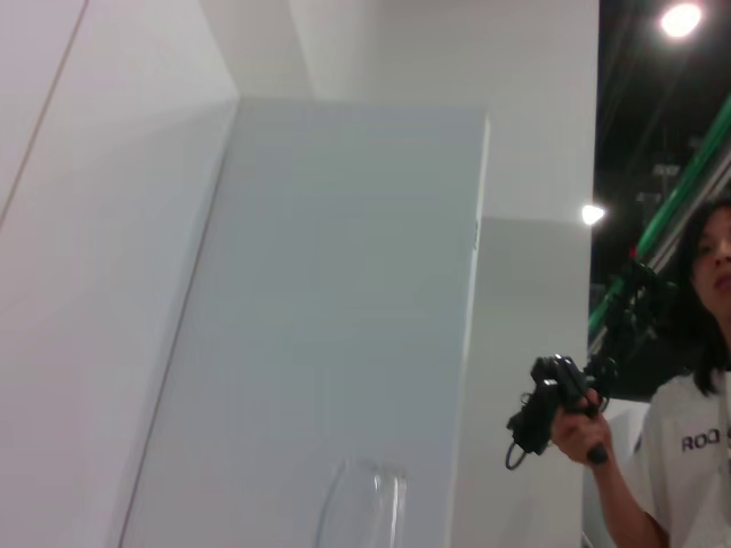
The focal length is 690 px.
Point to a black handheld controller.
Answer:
(547, 412)

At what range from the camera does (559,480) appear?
68.26 inches

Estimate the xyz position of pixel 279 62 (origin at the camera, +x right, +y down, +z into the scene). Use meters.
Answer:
(-0.153, -0.417, 1.356)

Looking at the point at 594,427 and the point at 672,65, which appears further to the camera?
the point at 672,65

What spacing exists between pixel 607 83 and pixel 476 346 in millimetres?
2932

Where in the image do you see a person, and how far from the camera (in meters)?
(697, 378), 1.165 meters

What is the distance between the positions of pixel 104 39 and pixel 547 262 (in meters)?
1.55

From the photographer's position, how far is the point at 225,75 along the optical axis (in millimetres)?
1014

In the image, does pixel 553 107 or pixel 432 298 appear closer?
pixel 432 298

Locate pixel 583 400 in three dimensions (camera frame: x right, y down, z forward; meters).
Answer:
(0.327, 0.179, 1.018)

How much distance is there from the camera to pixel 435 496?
0.79m

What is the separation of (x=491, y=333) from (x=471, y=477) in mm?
402

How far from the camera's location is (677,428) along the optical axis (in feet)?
3.75

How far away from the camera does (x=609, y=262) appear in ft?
19.50

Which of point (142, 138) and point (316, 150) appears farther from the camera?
point (316, 150)

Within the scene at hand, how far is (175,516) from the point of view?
79.7 cm

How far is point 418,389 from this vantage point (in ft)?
2.75

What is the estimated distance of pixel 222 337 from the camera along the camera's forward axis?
34.85 inches

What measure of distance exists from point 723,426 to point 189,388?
0.80 m
